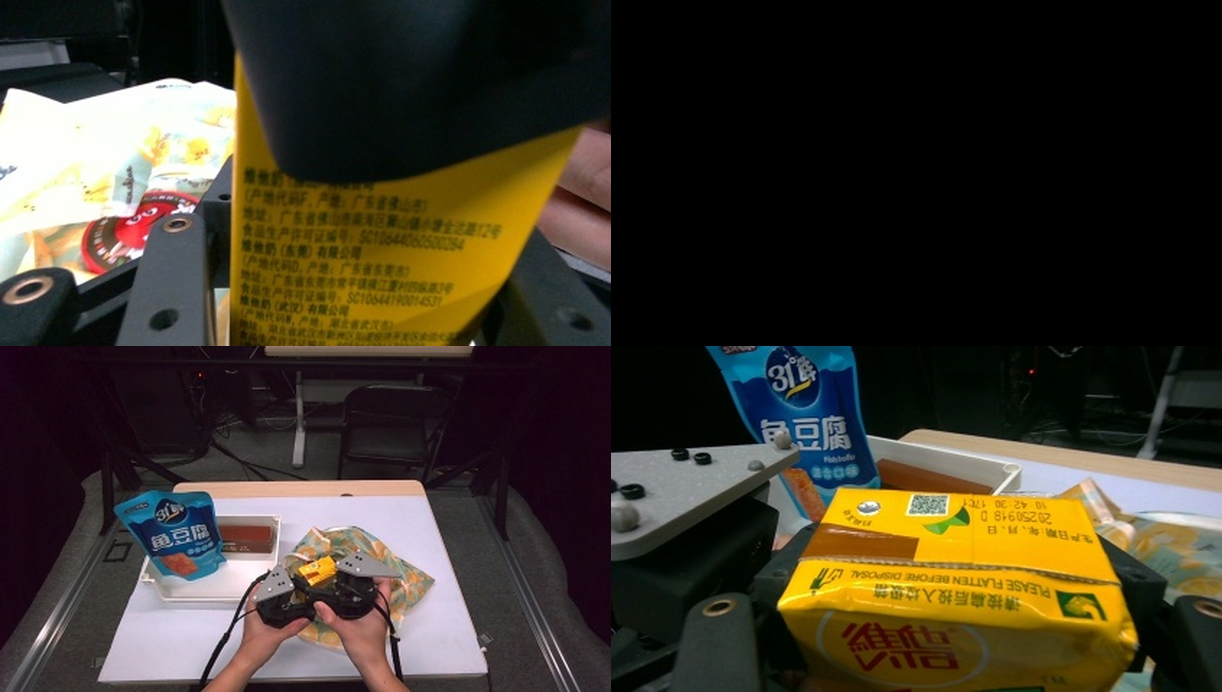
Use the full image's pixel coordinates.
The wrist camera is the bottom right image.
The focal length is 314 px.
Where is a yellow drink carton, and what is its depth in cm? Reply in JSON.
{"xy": [957, 584], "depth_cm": 6.3}
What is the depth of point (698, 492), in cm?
7.7
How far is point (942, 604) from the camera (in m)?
0.060
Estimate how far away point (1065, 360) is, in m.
1.505
